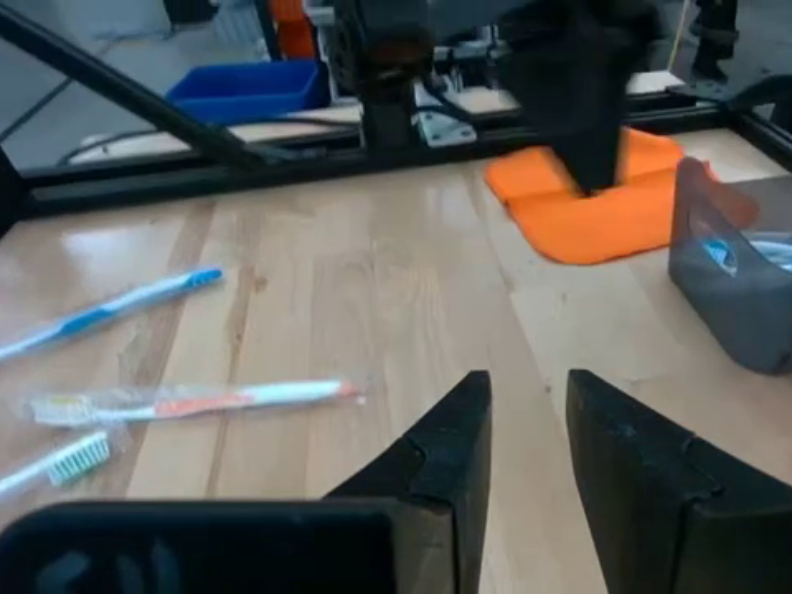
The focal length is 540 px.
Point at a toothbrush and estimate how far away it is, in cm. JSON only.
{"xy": [63, 411], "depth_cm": 31.1}
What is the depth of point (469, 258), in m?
0.421
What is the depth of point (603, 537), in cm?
8.4
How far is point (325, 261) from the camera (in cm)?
42.7
